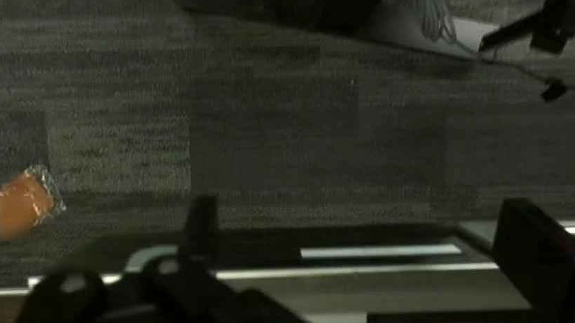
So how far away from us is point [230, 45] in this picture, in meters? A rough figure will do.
~1.09 m
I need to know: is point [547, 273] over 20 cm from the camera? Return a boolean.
false
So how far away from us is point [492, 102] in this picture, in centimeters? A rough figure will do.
~110 cm
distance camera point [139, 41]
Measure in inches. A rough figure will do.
~43 in
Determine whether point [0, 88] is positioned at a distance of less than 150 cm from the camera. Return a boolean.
true
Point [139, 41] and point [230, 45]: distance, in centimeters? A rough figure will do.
~20 cm
